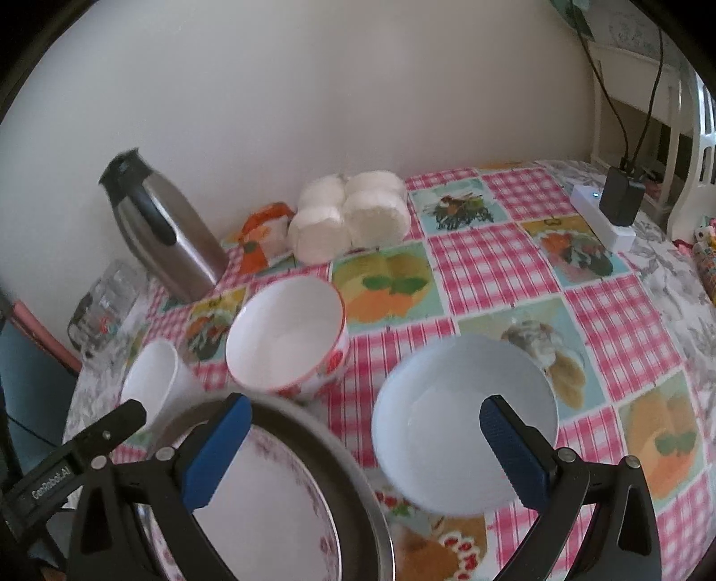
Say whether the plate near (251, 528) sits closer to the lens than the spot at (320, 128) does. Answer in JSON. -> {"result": true}
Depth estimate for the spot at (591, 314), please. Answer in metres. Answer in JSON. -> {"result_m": 0.20}
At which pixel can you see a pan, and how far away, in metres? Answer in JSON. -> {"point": [354, 487], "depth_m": 0.13}
